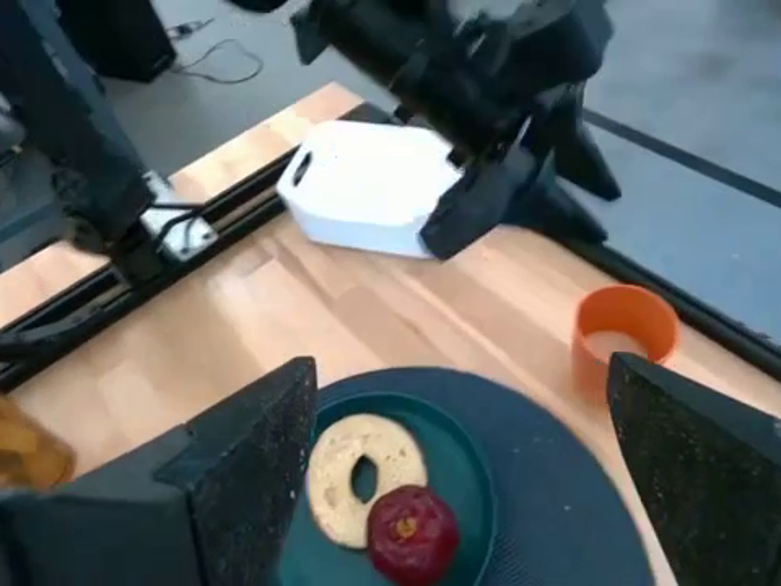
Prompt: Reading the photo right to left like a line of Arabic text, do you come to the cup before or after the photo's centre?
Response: Before.

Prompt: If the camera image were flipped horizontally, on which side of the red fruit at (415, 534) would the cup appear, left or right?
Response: Left.

